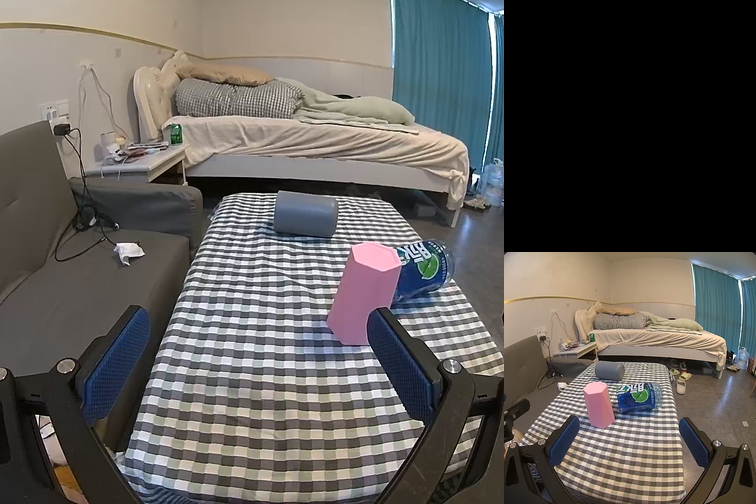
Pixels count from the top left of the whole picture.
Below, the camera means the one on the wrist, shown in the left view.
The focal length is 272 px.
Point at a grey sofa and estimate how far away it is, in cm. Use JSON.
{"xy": [25, 274], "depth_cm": 61.5}
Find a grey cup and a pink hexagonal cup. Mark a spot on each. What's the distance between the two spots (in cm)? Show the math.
Grey cup: at (305, 214), depth ≈ 43.1 cm
Pink hexagonal cup: at (361, 292), depth ≈ 23.6 cm
Difference across the image ≈ 8.7 cm
Depth difference = 43.1 - 23.6 = 19.5 cm
Total distance = sqrt(difference across the image^2 + depth difference^2) = sqrt(8.7^2 + 19.5^2) = 21.4 cm
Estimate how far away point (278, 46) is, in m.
2.456
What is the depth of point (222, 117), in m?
1.532
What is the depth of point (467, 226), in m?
1.620
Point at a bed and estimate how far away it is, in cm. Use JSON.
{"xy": [312, 138], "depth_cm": 146.5}
